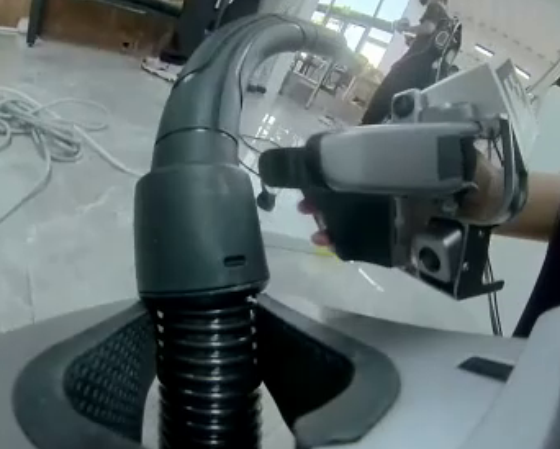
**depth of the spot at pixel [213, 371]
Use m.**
Roughly 0.083 m.

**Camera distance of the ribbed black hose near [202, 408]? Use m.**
Roughly 0.080 m.

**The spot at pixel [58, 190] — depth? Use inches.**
Roughly 9.5 in.

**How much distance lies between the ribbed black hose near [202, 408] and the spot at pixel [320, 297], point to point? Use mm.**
Roughly 325 mm.

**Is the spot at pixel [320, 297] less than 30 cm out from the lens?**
No.

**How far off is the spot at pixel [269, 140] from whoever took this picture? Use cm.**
Roughly 89.1 cm.

